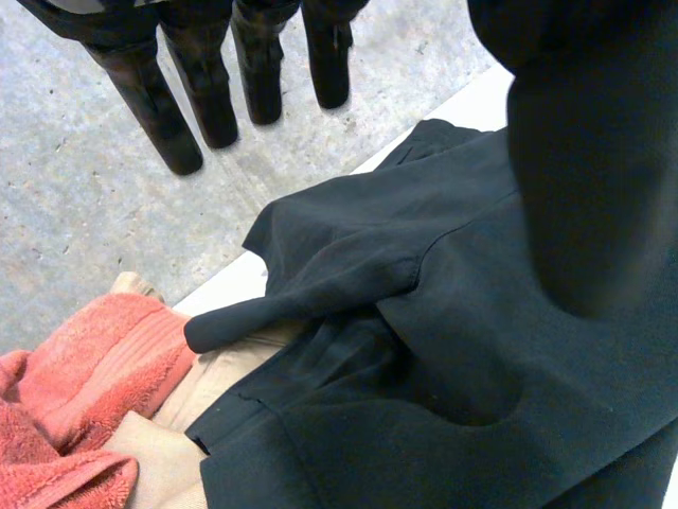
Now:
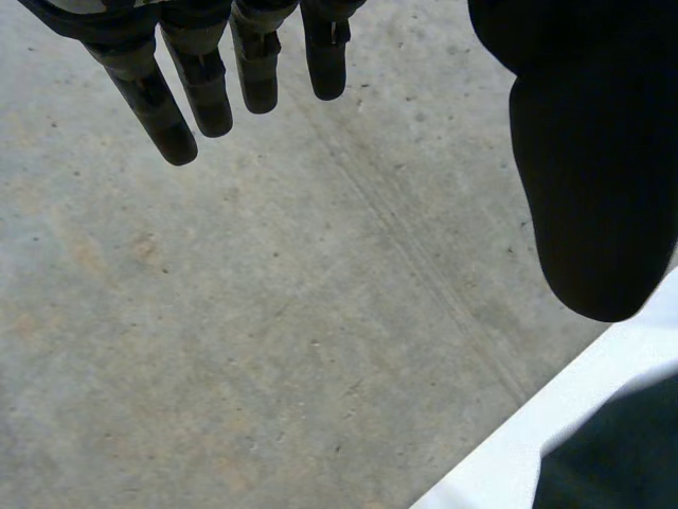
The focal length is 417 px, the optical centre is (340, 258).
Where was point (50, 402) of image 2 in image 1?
out of view
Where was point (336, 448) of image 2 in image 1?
[118, 259]
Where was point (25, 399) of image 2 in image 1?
out of view
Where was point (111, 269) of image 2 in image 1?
out of view
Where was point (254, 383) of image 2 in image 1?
[37, 205]
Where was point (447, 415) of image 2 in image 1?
[213, 237]
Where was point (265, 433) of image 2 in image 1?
[51, 246]
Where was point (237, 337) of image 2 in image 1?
[16, 164]
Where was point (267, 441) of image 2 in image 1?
[53, 253]
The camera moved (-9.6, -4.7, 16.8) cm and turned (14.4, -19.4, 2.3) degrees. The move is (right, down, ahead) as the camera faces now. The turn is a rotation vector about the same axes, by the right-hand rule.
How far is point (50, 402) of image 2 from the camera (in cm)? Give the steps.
In image 1: out of view, so can't triangulate
Depth by eye: about 43.3 cm
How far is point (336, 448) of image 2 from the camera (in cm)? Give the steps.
In image 1: (118, 259)
Lens distortion: small
Corrected for the turn = (118, 259) rotated by (-14.4, 19.4, -2.3) degrees = (275, 367)
Parallax in y = 367 - 448 = -81 px
Pixels from centre = 367 - 258 = 109 px
Depth = (focal length * move down - pixels from centre * move ahead) / parallax = (417 * (-4.7) - 109 * 16.8) / (-81) = (-1959.9 - 1831.2) / (-81) = -3791.1 / (-81) = 46.8 cm
